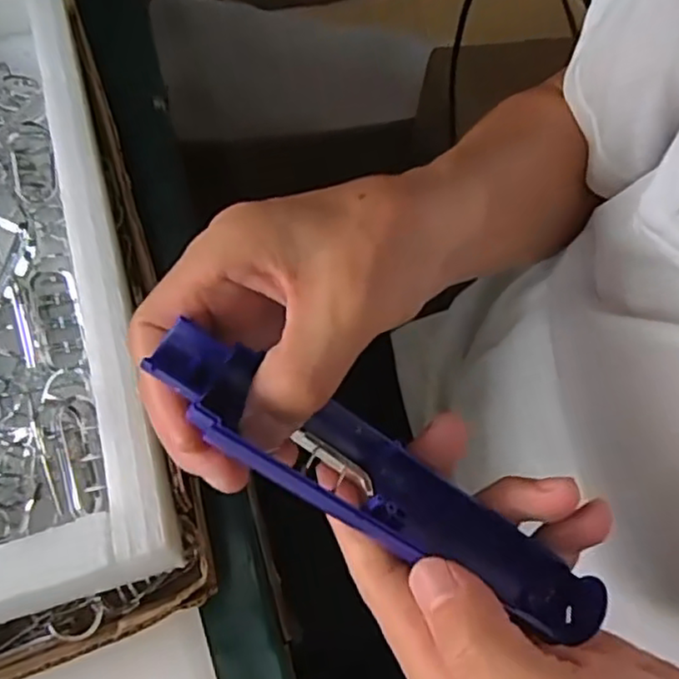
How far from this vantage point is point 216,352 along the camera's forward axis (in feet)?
0.735

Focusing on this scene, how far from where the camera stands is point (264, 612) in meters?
0.324

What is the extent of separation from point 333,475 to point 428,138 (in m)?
0.705

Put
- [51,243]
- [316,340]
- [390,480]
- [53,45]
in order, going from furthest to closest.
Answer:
1. [53,45]
2. [51,243]
3. [390,480]
4. [316,340]

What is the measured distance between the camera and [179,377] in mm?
211

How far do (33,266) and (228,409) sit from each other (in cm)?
16.2

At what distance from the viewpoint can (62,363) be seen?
1.000ft

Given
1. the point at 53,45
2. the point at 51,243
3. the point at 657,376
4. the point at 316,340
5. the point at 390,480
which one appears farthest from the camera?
the point at 53,45

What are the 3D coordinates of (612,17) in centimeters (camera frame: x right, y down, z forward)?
(14.1, -16.6, 34.4)

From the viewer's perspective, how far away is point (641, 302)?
1.047ft

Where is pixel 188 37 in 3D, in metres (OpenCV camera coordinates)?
(-0.201, -0.401, 0.887)

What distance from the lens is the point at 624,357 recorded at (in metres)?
0.298

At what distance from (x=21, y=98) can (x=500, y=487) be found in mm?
323

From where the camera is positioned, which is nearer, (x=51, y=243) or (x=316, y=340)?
(x=316, y=340)

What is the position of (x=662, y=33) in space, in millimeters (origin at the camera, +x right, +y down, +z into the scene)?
(147, -139, 304)

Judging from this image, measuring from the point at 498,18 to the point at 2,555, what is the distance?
1.057 metres

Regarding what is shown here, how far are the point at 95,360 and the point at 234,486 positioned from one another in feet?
0.319

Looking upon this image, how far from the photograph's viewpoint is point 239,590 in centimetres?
32.7

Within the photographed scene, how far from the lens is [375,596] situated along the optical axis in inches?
8.76

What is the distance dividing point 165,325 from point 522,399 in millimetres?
232

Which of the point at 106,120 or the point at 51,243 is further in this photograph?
the point at 106,120

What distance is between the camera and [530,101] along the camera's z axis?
401mm

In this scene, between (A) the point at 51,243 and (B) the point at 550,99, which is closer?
(A) the point at 51,243
